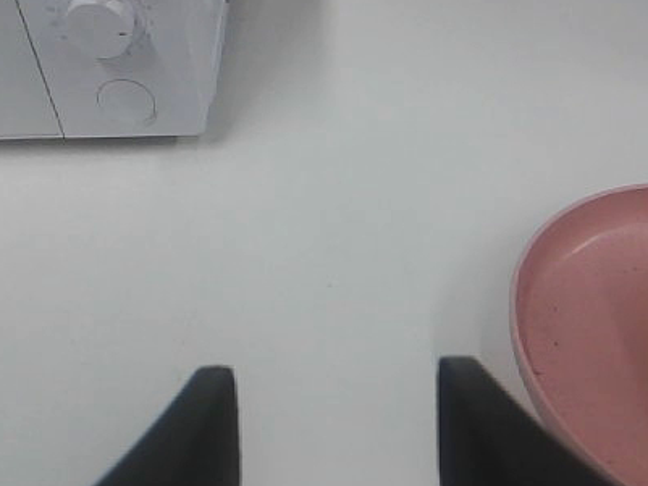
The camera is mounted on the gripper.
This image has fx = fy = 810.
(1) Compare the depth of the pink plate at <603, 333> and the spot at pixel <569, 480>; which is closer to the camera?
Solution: The spot at pixel <569, 480>
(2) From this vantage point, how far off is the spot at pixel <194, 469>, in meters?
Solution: 0.090 meters
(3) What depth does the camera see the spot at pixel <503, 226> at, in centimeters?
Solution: 48.4 centimeters
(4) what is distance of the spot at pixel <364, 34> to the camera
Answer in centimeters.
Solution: 62.0 centimeters
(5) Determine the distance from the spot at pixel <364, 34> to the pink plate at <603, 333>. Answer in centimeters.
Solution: 31.1 centimeters
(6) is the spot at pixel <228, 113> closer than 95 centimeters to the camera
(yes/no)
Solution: Yes
